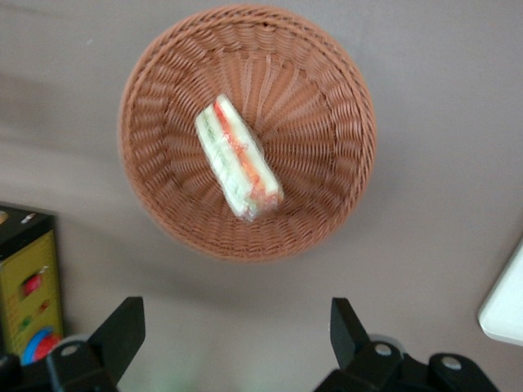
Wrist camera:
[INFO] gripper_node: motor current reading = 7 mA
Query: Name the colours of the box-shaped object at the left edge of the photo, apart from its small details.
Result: yellow and black
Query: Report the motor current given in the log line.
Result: 7 mA
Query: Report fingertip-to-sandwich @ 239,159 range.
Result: 18.3 centimeters
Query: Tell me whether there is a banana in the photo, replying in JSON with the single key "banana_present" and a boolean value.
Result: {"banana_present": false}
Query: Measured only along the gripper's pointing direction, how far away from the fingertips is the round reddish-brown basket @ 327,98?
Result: 23.8 centimeters
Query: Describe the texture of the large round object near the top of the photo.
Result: woven, like wicker
